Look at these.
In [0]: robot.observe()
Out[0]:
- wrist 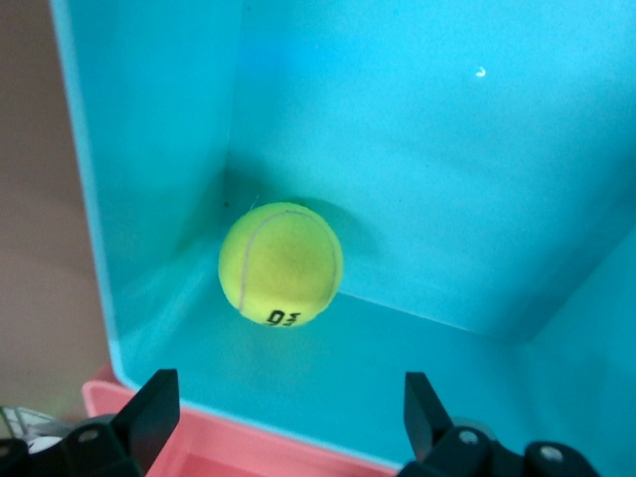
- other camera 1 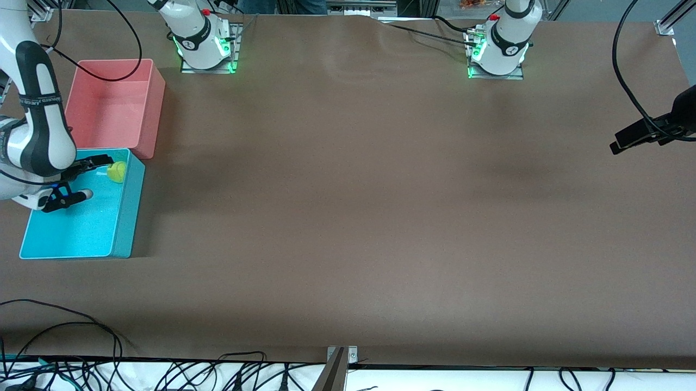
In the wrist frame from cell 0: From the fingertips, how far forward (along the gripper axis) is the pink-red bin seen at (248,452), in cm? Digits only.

23.6

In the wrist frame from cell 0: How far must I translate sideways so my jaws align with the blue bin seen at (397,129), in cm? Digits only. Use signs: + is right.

4.9

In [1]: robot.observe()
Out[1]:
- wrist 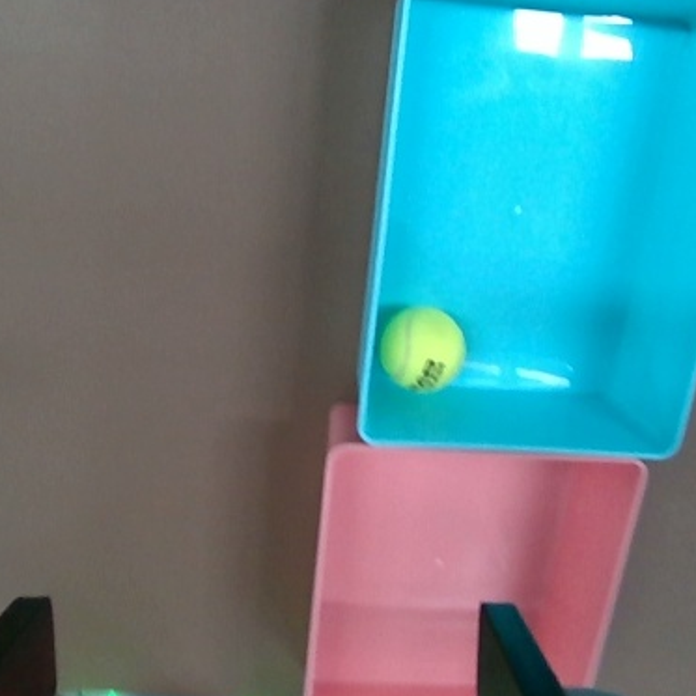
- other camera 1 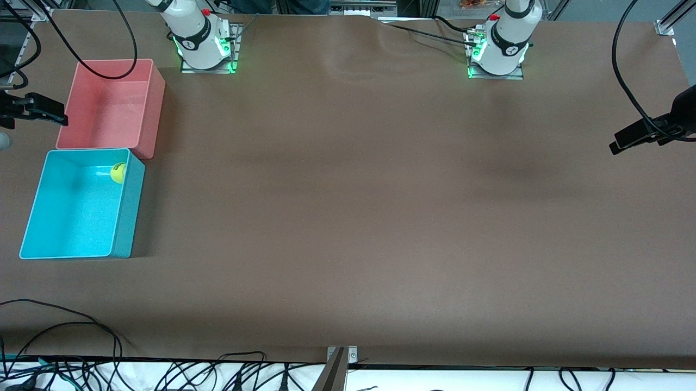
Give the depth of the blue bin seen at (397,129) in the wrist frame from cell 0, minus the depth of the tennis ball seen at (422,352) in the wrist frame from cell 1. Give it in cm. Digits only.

-35.4

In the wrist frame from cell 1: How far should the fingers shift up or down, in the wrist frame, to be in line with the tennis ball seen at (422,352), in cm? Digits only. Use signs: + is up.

1.8

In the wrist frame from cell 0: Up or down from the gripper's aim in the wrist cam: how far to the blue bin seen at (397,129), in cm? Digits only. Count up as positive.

11.0

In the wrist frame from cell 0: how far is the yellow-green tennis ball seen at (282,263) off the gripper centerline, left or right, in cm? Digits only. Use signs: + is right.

-0.7

